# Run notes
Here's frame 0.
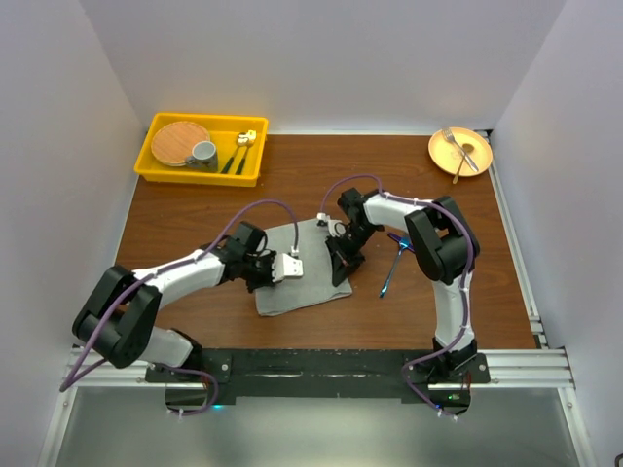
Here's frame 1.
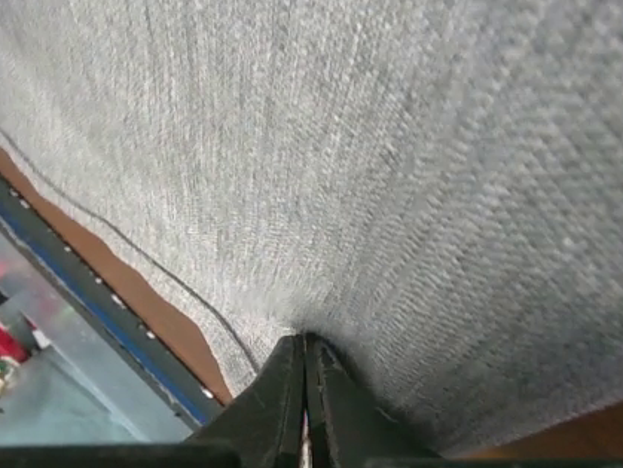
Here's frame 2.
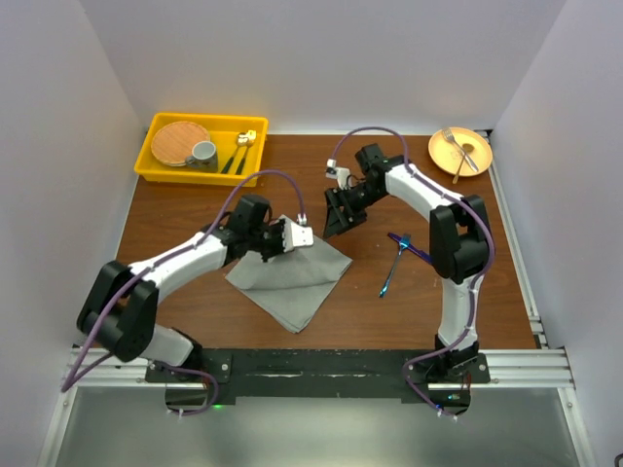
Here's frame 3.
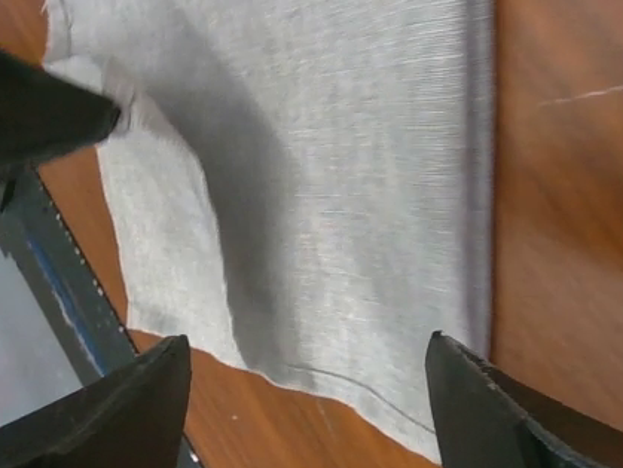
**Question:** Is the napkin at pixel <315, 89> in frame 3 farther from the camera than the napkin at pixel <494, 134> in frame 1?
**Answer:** yes

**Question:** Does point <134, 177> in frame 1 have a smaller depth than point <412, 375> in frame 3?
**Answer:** yes

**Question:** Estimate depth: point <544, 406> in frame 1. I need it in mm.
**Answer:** 90

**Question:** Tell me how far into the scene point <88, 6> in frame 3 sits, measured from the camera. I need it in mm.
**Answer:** 319

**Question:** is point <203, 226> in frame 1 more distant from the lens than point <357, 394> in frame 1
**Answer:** yes

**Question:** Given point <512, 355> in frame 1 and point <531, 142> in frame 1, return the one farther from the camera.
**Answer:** point <512, 355> in frame 1

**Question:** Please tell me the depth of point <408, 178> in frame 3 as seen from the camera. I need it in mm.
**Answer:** 208

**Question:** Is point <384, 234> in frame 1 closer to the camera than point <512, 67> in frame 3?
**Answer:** yes

